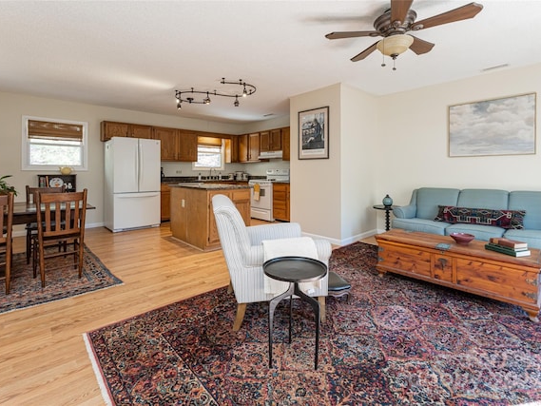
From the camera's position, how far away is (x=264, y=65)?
3.57 metres

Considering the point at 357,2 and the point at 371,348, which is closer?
the point at 371,348

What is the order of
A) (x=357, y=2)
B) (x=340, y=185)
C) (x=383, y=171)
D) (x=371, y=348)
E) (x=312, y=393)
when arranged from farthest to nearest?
(x=383, y=171) → (x=340, y=185) → (x=357, y=2) → (x=371, y=348) → (x=312, y=393)

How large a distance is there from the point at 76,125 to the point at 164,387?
5.73 m

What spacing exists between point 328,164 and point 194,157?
12.2ft

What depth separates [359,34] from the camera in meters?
2.40

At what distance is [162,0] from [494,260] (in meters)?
3.43

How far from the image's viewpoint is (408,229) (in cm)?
393

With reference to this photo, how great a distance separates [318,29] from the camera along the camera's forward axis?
8.97 feet

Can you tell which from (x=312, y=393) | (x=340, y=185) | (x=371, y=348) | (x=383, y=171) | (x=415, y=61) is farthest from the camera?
(x=383, y=171)

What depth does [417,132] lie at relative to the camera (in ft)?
15.7

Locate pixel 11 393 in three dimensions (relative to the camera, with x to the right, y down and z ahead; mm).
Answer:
(-1348, 991, 1418)

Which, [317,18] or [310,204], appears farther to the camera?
[310,204]

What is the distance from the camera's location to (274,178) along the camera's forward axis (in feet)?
22.5

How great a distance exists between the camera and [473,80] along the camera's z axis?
164 inches

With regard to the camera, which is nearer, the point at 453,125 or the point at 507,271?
the point at 507,271

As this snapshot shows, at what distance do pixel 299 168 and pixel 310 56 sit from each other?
200cm

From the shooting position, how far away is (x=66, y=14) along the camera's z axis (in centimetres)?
238

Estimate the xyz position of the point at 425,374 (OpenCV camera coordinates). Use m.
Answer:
(0.87, 0.97, 1.64)

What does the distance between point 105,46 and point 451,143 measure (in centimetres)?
482

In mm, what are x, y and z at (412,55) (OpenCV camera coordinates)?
(1666, -1741, 3411)

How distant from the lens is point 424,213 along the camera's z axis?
14.1 feet

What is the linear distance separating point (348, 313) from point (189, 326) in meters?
1.26
